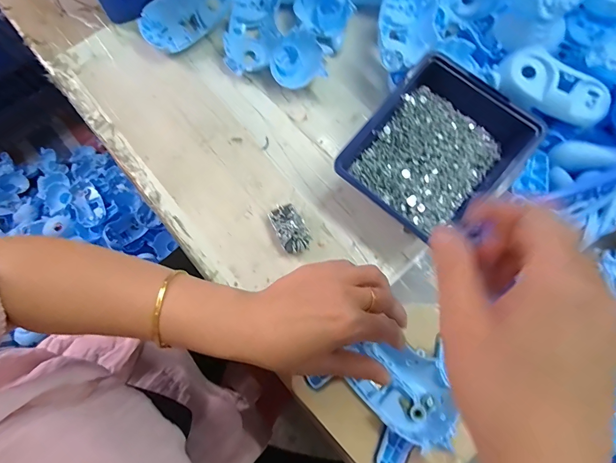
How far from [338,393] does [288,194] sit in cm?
20.9

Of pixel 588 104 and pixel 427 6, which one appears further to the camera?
pixel 427 6

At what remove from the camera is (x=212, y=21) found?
0.43 m

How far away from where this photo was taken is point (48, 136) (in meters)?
1.17

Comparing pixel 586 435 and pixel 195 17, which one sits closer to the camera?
pixel 586 435

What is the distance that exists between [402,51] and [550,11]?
0.14m

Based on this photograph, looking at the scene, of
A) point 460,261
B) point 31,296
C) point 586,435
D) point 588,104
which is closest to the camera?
point 586,435

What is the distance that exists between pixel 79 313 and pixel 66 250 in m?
0.06

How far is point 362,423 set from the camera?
327 millimetres

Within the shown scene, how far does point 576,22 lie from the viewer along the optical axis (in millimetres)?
457

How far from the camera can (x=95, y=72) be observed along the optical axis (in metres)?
0.43

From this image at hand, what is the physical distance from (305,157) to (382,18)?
187mm

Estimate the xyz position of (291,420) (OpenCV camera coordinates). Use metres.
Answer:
(-0.048, 0.511, 0.978)

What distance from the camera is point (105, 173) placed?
1.06 meters

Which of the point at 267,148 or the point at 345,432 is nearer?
the point at 345,432

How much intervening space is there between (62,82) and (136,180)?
163 mm

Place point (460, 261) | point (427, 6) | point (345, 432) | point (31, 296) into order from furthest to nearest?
point (427, 6) > point (345, 432) > point (31, 296) > point (460, 261)

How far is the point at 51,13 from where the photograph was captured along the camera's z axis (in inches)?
17.24

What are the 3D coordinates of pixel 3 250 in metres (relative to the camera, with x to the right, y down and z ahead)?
(-0.233, 0.014, 0.255)

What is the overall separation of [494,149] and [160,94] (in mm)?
389

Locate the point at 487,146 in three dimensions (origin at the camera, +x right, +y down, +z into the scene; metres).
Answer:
(0.189, -0.091, 0.392)

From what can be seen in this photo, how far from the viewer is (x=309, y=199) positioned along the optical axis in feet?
1.34

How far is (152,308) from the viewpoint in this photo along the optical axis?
0.25 metres
